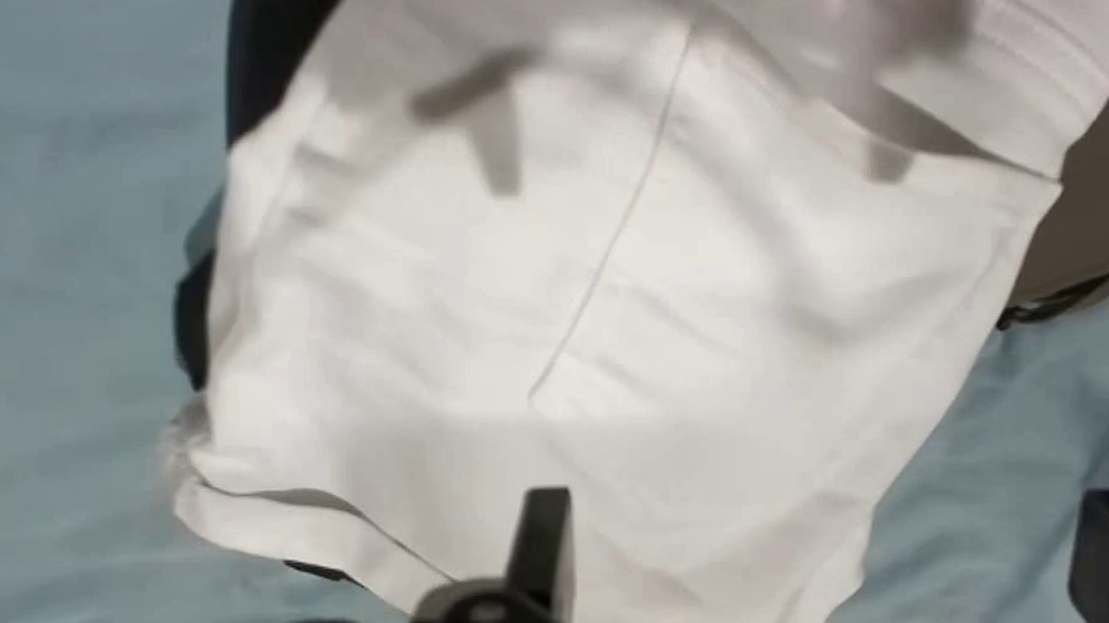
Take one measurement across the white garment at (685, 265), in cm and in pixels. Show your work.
Actual span ≈ 22.7 cm
Opposite edges: (239, 144), (979, 345)
Span in pixels = sqrt((979 - 239)^2 + (345 - 144)^2) = 767 px
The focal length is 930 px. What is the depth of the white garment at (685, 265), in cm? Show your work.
Distance = focal length * actual span / span in pixels = 930 * 22.7 / 767 = 27.5 cm
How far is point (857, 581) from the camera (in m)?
0.396
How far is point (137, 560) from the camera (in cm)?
42.1
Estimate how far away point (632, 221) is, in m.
0.251
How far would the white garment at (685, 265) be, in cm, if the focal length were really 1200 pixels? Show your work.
Distance = focal length * actual span / span in pixels = 1200 * 22.7 / 767 = 35.5 cm
